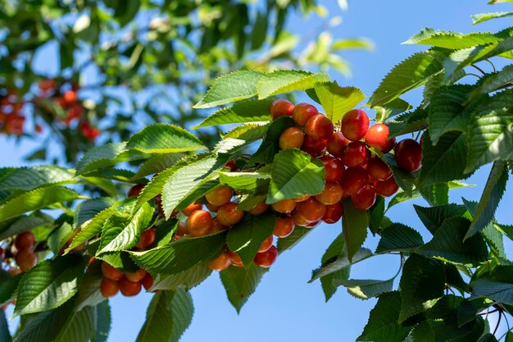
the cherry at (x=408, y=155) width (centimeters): 2.2
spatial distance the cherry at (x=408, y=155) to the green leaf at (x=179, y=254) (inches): 6.6
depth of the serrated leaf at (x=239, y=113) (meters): 0.666
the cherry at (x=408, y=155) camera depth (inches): 25.2
